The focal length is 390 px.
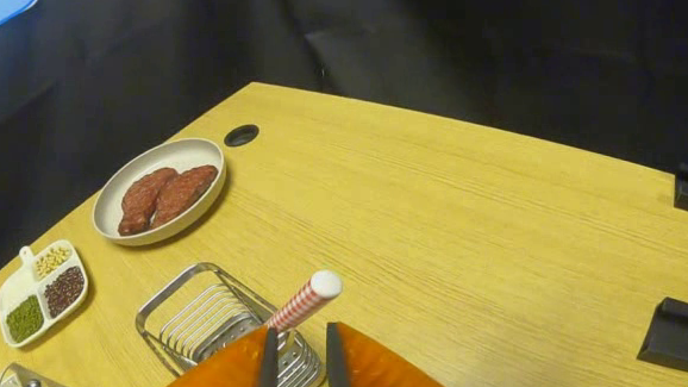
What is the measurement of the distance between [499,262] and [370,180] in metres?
0.168

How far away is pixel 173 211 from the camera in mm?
400

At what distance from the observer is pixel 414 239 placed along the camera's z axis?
318mm

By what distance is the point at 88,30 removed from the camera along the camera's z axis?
55.5 centimetres

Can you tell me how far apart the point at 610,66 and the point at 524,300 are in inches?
19.42

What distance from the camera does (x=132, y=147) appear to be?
27.03 inches

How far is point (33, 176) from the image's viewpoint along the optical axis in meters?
0.536

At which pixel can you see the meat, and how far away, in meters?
(147, 195), 0.431 meters

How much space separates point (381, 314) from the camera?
26.9cm

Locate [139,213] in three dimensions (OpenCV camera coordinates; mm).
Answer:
(-237, 29, 410)

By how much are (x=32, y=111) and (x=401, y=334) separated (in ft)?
2.281

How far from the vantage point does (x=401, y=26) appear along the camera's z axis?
0.751 meters

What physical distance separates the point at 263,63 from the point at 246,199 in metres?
0.586

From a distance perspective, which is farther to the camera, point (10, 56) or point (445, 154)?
point (10, 56)

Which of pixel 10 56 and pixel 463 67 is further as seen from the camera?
pixel 463 67

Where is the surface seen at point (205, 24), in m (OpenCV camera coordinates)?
(-0.297, -0.425, 0.740)

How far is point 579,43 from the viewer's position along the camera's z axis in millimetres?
500

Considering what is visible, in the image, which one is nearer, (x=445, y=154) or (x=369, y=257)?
(x=369, y=257)
